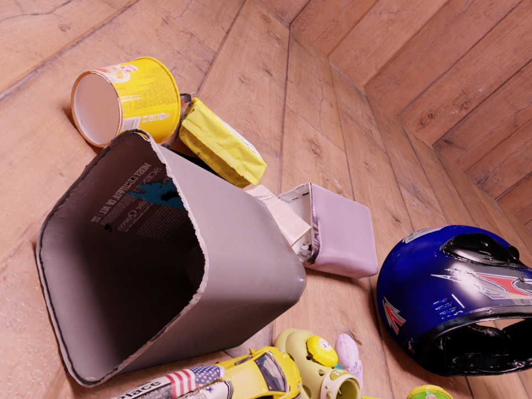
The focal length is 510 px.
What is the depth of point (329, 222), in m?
0.889
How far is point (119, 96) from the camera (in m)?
0.702
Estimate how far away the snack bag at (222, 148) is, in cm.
90.6
